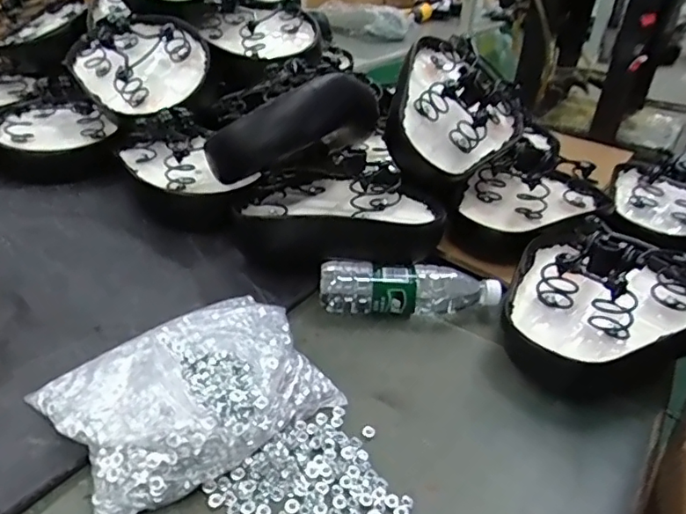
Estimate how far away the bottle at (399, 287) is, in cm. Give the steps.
Edges: (319, 285), (502, 294)
Actual span ≈ 23.5 cm
Span in pixels = sqrt((502 - 319)^2 + (294 - 285)^2) = 183 px
Focal length ≈ 550 px
Depth = focal length * actual span / span in pixels = 550 * 23.5 / 183 = 70.6 cm
